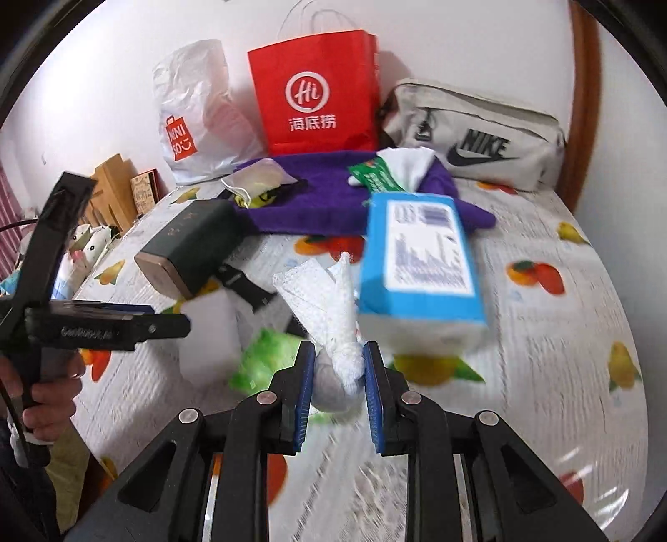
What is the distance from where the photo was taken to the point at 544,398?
145mm

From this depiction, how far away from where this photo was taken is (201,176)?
1.605 feet

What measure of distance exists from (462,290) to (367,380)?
0.350 feet

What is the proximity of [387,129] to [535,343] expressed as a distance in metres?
0.434

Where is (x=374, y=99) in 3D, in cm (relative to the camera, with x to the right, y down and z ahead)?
(6.8, -35.0, 39.3)

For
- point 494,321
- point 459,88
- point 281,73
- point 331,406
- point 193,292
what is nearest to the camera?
point 331,406

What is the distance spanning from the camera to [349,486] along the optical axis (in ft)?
0.424

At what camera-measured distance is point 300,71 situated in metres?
0.346

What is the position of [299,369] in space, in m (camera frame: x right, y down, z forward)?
(-0.014, 0.031, 0.090)

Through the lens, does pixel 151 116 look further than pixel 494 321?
Yes

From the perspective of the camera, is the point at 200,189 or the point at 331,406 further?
the point at 200,189

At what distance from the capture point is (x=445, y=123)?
352 millimetres

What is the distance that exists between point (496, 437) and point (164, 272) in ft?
0.934

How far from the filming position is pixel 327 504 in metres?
0.121

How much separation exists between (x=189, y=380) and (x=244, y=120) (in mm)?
516

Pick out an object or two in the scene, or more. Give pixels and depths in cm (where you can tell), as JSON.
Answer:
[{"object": "white mesh pouch", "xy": [334, 333]}, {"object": "blue tissue pack", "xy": [421, 259], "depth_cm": 18.6}, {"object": "fruit-print cloth", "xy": [542, 333], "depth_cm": 18.6}]

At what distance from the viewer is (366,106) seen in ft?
1.237

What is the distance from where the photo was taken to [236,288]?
26.5 centimetres
